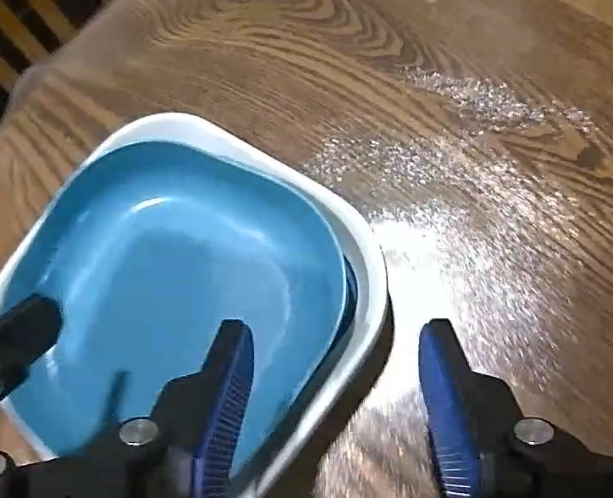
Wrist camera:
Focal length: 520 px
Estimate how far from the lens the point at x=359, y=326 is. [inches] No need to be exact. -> 7 inches
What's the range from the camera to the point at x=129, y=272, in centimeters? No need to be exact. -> 21 centimeters
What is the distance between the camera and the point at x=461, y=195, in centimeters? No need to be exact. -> 21 centimeters
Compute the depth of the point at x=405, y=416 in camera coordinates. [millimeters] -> 181 millimeters
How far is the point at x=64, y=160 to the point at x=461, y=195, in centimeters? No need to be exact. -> 20 centimeters
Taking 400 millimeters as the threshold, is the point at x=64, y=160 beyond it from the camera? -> no
